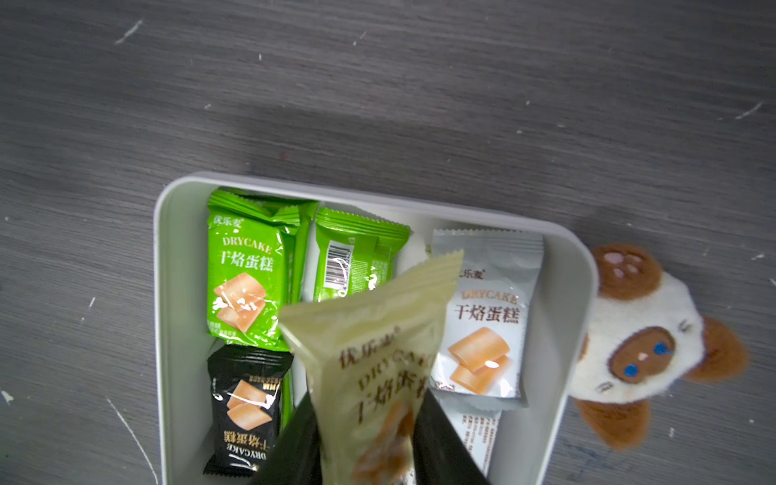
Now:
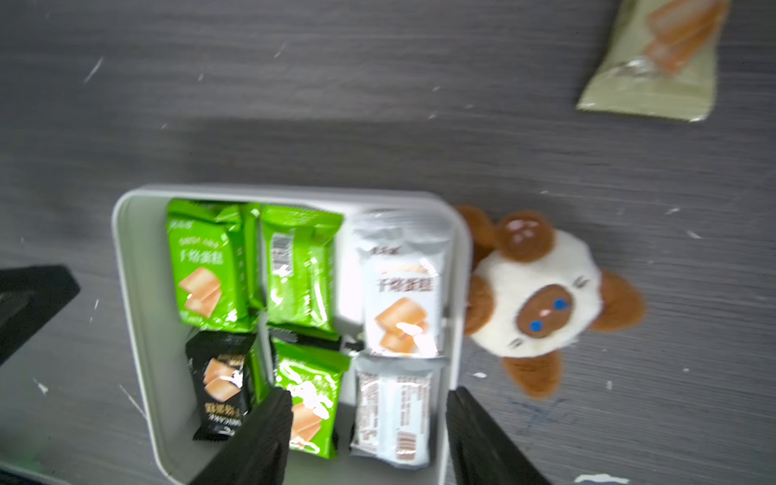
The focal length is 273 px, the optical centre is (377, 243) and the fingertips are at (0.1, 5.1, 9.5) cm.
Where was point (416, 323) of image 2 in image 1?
[496, 358]
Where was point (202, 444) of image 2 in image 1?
[214, 478]
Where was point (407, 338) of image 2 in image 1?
[483, 373]
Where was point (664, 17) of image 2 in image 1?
out of view
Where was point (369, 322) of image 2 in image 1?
[441, 352]
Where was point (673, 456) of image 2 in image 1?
out of view
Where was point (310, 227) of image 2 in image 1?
[373, 238]
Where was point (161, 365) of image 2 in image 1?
[181, 381]
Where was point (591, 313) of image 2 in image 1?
[691, 361]
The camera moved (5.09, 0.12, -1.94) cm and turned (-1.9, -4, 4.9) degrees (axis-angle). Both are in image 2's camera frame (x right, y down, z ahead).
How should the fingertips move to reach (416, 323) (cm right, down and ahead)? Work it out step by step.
In image 1: (496, 358)
Lens distortion: small
With the camera's turn undone = (496, 358) rotated by (1.9, 4, -4.9) degrees = (527, 340)
Shift in x = 527 − 416 = 111 px
Pixels from centre = 527 − 377 = 150 px
Depth = (focal length × move right − pixels from centre × move ahead) / shift = (273 × 5.09 − 150 × (-1.94)) / 111 = (1389.57 − (-291)) / 111 = 1680.57 / 111 = 15.1 cm
Right of the camera ≈ 2.2 cm
Down from the camera ≈ 4.1 cm
Offset = (right, down, depth) − fingertips = (2.2, 4.1, 15.1) − (0.1, 5.1, 9.5) = (2.1, -1.0, 5.6) cm
Would closing now pinch that exact spot? no
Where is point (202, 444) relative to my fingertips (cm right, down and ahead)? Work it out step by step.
In image 1: (214, 478)
Lens distortion: small
With the camera's turn undone = (214, 478) rotated by (1.9, 4, -4.9) degrees = (261, 466)
Shift in x = 261 − 202 = 59 px
Pixels from centre = 261 − 377 = -116 px
Depth = (focal length × move right − pixels from centre × move ahead) / shift = (273 × 5.09 − (-116) × (-1.94)) / 59 = (1389.57 − 225.04) / 59 = 1164.53 / 59 = 19.7 cm
Right of the camera ≈ -12.7 cm
Down from the camera ≈ 13.6 cm
Offset = (right, down, depth) − fingertips = (-12.7, 13.6, 19.7) − (0.1, 5.1, 9.5) = (-12.8, 8.5, 10.2) cm
Would closing now pinch that exact spot? no
